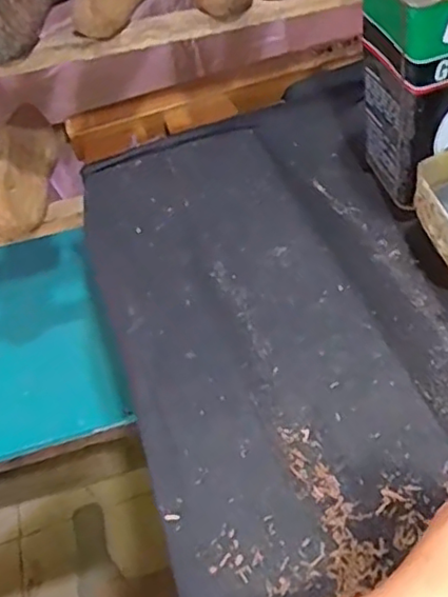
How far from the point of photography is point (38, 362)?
95.2 centimetres

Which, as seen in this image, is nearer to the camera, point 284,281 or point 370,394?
point 370,394

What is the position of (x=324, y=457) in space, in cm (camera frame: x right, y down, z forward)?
(7.8, 12.2, 51.3)

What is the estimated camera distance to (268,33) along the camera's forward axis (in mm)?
986

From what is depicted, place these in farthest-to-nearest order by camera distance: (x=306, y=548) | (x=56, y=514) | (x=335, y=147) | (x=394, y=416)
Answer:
(x=56, y=514) > (x=335, y=147) > (x=394, y=416) > (x=306, y=548)

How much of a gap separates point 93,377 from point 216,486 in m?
0.44

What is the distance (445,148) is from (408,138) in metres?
0.04

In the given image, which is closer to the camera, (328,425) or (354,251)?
(328,425)

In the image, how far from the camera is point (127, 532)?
1.44m

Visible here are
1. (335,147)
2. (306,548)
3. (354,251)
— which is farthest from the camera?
(335,147)

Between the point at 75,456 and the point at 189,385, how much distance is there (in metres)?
0.78

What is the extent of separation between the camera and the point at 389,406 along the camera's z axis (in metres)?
0.53

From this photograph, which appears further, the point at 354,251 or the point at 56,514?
the point at 56,514

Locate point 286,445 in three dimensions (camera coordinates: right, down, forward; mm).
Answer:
(50, 115, 524)

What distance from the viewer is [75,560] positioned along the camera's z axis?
1.40 m

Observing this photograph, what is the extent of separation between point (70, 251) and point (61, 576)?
70.8 cm

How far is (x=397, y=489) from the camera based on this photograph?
0.48m

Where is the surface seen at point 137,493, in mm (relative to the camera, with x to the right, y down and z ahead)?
(-185, 421, 1494)

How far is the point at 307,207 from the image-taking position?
0.70 meters

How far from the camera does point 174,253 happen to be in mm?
662

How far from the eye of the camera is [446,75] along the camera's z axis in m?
0.52

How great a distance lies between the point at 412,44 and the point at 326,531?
38.5cm

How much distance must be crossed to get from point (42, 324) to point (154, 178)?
0.36 metres
